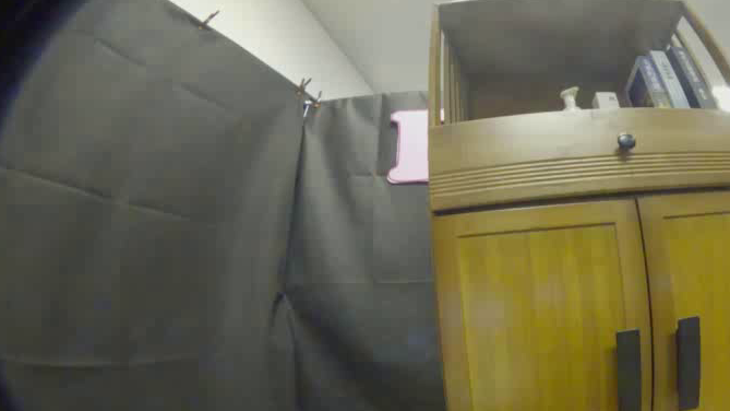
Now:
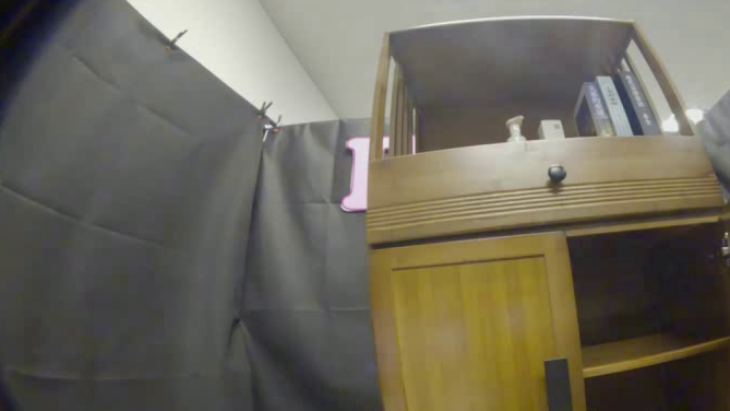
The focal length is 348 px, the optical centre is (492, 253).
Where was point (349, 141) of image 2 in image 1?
[394, 114]
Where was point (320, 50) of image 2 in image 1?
[355, 29]
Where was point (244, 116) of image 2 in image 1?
[284, 92]
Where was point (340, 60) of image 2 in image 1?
[377, 39]
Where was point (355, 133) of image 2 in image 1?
[399, 107]
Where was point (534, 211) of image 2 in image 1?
[604, 179]
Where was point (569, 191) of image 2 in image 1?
[637, 160]
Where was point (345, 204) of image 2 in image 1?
[392, 177]
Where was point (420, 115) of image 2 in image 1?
[471, 87]
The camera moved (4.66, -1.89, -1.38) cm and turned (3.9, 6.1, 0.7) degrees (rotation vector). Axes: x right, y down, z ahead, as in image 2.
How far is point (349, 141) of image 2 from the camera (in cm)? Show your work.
Match in image 1: (394, 114)
Lens distortion: too large to triangulate
Depth ~ 127.1 cm
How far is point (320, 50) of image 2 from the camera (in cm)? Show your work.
Match in image 1: (355, 29)
Lens distortion: too large to triangulate
Depth ~ 209.0 cm
